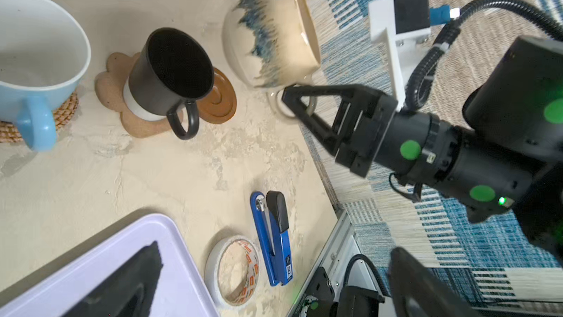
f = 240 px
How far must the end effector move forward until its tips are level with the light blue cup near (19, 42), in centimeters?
Around 18.4 cm forward.
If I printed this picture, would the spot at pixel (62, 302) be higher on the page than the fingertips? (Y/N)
N.
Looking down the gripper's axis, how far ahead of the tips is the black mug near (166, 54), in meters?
0.270 m along the approach axis.
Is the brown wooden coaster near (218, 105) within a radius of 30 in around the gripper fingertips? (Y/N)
Y
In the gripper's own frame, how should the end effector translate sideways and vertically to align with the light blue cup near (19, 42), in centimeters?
It's 24.9 cm left and 5.2 cm up in the gripper's frame.
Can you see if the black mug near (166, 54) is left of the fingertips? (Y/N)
Y
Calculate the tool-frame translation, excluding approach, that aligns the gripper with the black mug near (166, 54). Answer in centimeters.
To line the gripper up with the black mug near (166, 54) in its own frame, it should move 14.2 cm left and 2.4 cm up.
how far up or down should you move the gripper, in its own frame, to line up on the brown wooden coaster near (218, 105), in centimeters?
It's 8.0 cm down.
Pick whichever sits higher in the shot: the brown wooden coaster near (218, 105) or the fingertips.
The brown wooden coaster near (218, 105) is higher in the shot.
